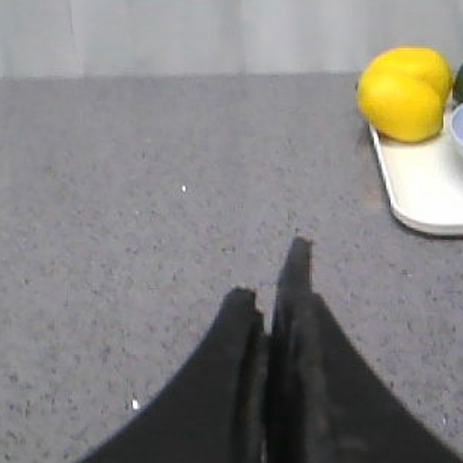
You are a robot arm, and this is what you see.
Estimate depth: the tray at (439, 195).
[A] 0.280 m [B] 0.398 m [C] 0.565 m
[C] 0.565 m
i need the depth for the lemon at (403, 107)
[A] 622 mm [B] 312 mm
[A] 622 mm
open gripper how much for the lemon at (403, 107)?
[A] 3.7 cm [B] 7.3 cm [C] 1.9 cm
[B] 7.3 cm
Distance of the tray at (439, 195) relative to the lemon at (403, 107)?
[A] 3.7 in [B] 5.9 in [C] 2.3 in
[A] 3.7 in
